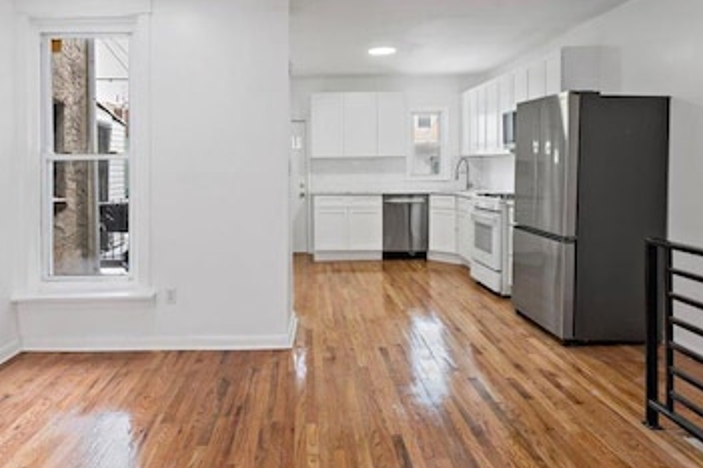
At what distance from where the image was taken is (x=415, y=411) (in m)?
3.13

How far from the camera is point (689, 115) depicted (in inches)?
156

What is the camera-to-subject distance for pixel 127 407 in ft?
10.2

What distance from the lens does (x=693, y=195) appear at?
398 centimetres

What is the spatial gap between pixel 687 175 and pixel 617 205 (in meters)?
0.47

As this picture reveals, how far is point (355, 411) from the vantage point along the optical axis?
311 cm

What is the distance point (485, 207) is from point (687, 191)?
2119 millimetres

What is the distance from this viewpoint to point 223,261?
402 centimetres

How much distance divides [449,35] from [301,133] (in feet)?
10.3

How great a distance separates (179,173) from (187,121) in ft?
1.22

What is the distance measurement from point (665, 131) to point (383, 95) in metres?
4.28

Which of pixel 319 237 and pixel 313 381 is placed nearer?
pixel 313 381

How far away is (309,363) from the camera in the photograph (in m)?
3.82

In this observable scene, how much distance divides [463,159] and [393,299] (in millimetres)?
3235

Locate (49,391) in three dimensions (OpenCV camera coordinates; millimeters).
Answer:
(-1785, 916, 3303)

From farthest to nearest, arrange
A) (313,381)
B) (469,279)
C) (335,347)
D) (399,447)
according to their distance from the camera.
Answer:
1. (469,279)
2. (335,347)
3. (313,381)
4. (399,447)

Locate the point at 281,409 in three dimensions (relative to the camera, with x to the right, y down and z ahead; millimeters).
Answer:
(-387, 920, 3107)

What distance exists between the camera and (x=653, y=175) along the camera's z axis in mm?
4251

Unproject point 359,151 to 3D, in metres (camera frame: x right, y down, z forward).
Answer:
(0.08, -1.18, 7.93)

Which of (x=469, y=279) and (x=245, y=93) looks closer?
(x=245, y=93)

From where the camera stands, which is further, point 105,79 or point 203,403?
point 105,79

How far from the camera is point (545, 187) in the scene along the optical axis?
4543 millimetres

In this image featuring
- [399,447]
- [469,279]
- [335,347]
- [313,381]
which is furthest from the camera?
[469,279]
